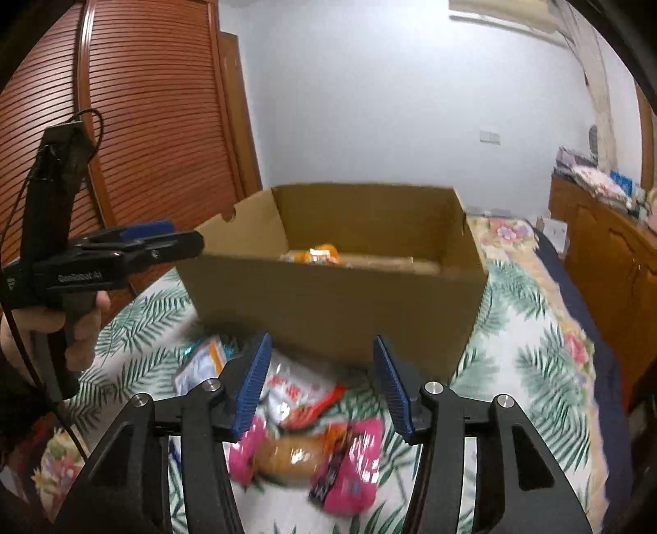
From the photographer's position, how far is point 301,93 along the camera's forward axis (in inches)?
65.78

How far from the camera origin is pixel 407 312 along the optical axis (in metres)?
0.17

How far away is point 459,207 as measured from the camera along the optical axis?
10.08 inches

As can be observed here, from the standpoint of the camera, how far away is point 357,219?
0.40m

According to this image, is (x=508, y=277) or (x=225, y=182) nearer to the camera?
(x=508, y=277)

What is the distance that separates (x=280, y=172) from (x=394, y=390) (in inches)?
90.76

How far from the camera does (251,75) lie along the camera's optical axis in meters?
1.67

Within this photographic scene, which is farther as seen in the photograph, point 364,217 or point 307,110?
point 307,110

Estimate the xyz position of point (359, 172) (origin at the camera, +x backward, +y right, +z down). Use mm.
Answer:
(-1912, 304, -807)

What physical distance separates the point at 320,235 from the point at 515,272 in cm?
34.1

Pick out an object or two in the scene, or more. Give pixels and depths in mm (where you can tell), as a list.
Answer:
- red-and-white packet (299,394): 212 mm
- pink-wrapped bun (304,456): 139 mm
- small white pouch (201,362): 235 mm
- box (328,304): 196 mm
- leaf-print bedspread (534,369)

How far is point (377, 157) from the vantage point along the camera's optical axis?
5.878 ft

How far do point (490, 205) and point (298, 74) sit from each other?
186.9 cm

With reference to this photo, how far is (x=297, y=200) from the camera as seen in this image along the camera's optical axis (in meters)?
0.42

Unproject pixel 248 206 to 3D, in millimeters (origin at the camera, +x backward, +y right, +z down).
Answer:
(-373, -114, -103)

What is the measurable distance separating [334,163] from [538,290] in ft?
6.28

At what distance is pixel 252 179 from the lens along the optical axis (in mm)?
2047

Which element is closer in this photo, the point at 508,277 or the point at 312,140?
the point at 508,277
